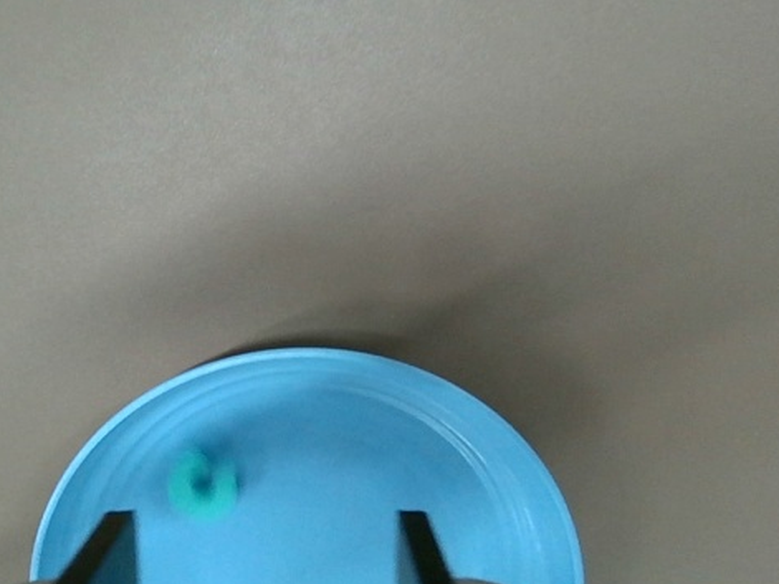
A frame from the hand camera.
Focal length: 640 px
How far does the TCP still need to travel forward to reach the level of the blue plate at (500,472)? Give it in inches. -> Roughly 2.5 in.
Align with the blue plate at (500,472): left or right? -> Right.
